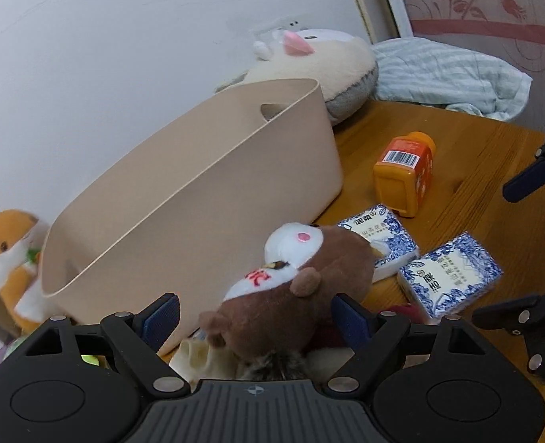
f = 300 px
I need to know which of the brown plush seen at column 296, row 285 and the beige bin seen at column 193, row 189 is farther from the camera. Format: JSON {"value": "beige bin"}
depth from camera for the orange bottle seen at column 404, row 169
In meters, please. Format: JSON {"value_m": 0.213}
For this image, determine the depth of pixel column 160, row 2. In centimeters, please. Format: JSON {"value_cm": 41.7}
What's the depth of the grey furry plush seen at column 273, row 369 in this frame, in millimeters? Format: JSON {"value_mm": 123}
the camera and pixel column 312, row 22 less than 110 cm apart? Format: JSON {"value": true}
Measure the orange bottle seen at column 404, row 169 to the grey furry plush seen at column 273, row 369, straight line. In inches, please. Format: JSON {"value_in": 6.8}
